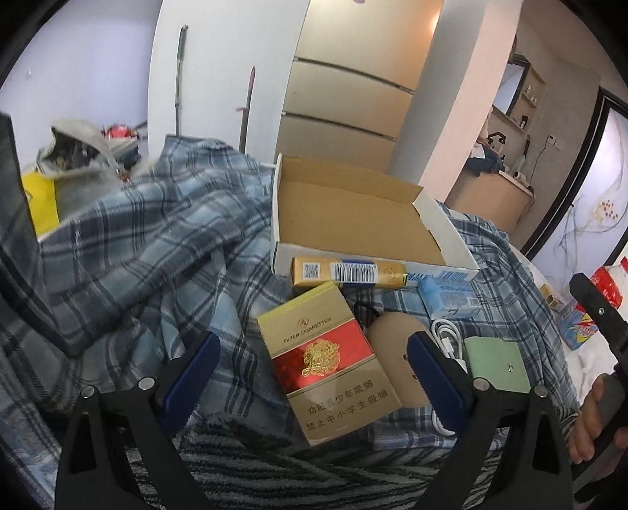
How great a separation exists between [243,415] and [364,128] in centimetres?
104.7

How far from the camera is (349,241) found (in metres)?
0.268

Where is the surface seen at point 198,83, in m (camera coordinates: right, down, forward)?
(-0.683, -1.077, 1.010)

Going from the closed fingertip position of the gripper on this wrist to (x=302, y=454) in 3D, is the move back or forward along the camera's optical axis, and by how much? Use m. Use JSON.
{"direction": "back", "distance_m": 0.029}

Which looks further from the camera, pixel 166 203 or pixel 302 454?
pixel 166 203

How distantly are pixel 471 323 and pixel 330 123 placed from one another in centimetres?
91.6

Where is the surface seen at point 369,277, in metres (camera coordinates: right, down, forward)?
(0.039, 0.009, 0.164)

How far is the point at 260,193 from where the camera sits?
0.976ft

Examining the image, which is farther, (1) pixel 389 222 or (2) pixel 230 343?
(1) pixel 389 222

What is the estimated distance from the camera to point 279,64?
1004mm

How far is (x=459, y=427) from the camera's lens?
5.3cm

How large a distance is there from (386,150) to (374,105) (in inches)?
8.69

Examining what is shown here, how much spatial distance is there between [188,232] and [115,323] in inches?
3.93

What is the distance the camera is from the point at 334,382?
0.388 feet

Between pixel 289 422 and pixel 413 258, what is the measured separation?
0.229 m

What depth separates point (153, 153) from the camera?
1.278 meters

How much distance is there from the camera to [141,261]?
164 mm

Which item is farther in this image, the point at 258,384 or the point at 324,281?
the point at 324,281

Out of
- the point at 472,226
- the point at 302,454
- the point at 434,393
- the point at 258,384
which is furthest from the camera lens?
the point at 472,226

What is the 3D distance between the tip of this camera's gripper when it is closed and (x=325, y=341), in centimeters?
1.1

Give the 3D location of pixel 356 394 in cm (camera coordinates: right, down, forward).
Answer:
(2.3, 6.8, 11.3)

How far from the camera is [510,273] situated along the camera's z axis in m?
0.295

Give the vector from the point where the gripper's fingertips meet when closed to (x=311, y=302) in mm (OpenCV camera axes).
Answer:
(-1, -12, 14)

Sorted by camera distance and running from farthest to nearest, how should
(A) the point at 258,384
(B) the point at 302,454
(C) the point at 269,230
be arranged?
(C) the point at 269,230 → (A) the point at 258,384 → (B) the point at 302,454

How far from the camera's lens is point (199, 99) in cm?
108.4

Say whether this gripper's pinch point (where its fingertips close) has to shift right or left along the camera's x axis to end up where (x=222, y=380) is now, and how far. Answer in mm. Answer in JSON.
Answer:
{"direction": "left", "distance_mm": 60}

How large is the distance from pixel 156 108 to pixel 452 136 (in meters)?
1.752
